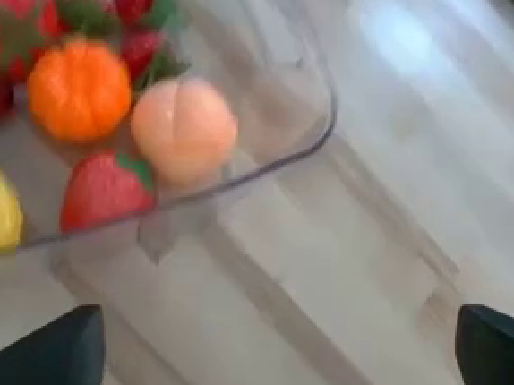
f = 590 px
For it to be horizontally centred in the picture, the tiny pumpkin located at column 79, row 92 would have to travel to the right.
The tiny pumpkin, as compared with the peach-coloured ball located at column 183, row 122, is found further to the left in the image.
